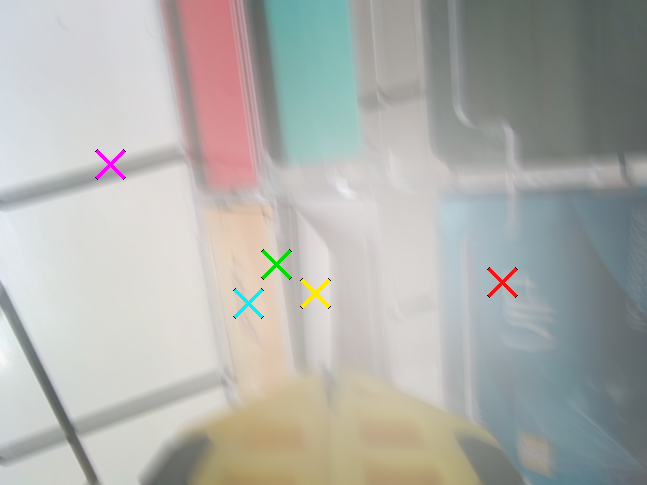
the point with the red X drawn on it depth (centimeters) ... 10.8
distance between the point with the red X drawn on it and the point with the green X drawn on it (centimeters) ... 6.6
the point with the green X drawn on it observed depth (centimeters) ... 12.6
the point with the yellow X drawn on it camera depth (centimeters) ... 11.5
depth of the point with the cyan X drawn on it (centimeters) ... 14.5
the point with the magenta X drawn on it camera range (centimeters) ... 15.6
